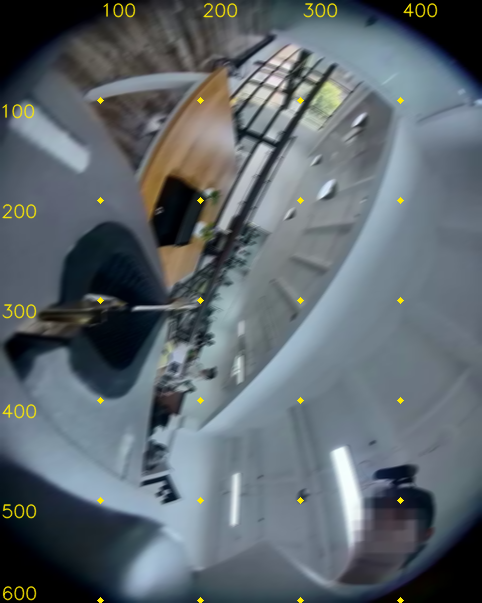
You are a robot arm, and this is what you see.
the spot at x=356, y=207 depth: 2.98 metres.
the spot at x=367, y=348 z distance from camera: 1.72 metres.
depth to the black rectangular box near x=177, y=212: 0.48 metres.
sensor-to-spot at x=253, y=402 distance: 2.40 metres.
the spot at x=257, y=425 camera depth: 2.87 metres.
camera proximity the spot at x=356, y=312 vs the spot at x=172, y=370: The spot at x=356, y=312.
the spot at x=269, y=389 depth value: 2.22 metres.
